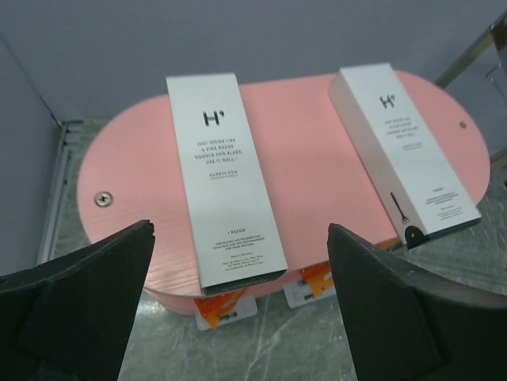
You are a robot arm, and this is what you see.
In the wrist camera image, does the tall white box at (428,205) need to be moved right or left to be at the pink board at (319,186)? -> left
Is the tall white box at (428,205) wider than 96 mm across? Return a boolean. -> False
